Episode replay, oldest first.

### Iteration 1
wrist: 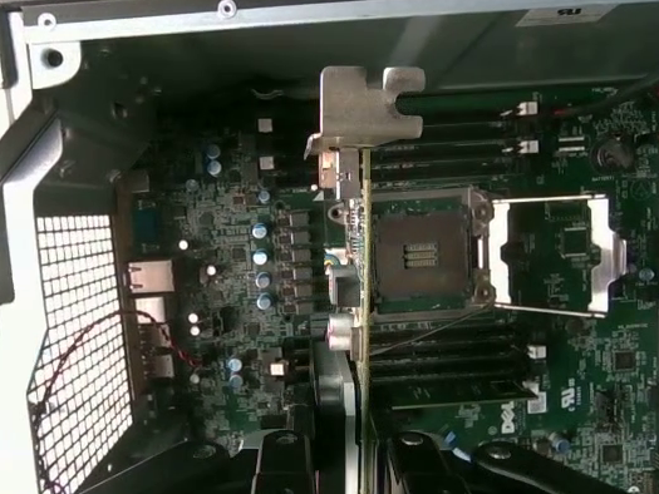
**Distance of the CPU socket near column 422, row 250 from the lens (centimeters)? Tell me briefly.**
29.0 cm from the camera.

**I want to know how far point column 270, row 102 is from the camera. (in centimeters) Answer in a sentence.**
It's roughly 28.3 cm from the lens.

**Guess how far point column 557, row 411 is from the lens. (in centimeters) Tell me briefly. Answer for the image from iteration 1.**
Roughly 30.3 cm.


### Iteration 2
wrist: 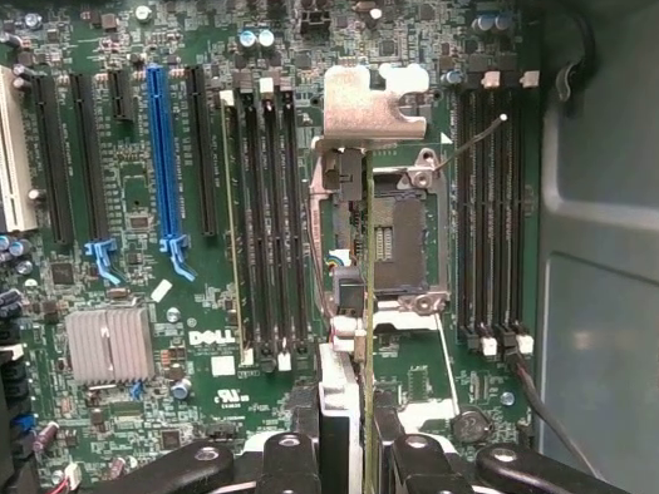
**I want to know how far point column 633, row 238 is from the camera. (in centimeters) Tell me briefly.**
21.0 cm or so.

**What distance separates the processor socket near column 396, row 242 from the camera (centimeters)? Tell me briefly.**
Looks like 28.0 cm.

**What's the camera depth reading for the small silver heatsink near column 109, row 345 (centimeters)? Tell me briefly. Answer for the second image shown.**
27.6 cm or so.

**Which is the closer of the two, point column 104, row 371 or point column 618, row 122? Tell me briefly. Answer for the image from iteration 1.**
Closer: point column 104, row 371

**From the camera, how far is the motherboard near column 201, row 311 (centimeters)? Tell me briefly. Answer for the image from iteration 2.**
About 28.3 cm.

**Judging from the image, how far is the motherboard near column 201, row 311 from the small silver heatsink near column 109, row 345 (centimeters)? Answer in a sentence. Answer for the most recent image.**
That's roughly 5.5 cm.

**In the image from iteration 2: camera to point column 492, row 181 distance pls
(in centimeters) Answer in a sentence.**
Its depth is about 28.0 cm.

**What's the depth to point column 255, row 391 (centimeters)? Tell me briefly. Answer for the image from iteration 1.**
Somewhere near 29.6 cm.

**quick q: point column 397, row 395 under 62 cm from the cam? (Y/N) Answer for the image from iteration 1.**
Y

